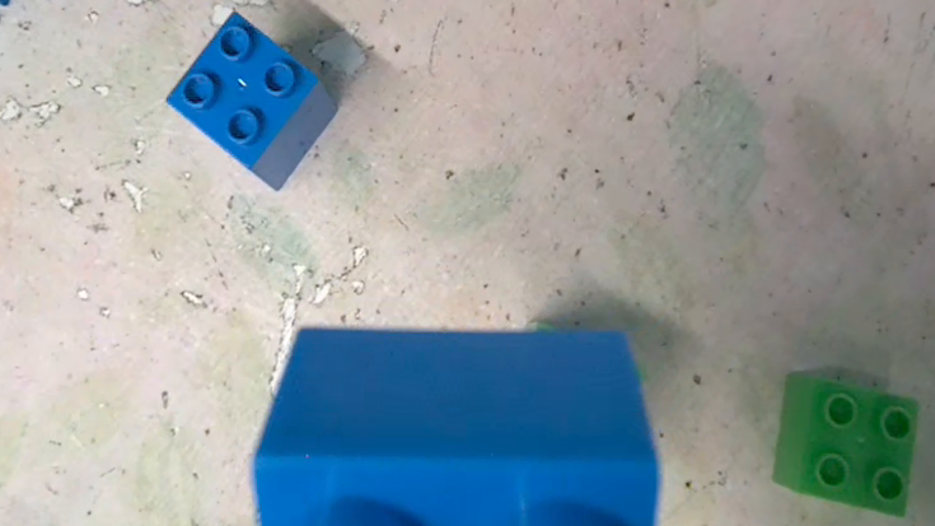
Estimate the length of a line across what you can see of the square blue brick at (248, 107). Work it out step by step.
Actual size ~ 3.1 cm
Edges: (220, 145), (290, 55)
Apparent size = sqrt((290 - 220)**2 + (145 - 55)**2) = 114 px
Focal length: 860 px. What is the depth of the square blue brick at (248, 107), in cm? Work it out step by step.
Depth = focal length * actual size / apparent size = 860 * 3.1 / 114 = 23.4 cm
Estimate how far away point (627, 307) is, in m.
0.27
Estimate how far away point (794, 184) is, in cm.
28.0
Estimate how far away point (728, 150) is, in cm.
28.2
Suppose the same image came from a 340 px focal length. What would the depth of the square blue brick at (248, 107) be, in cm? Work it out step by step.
Depth = focal length * actual size / apparent size = 340 * 3.1 / 114 = 9.2 cm
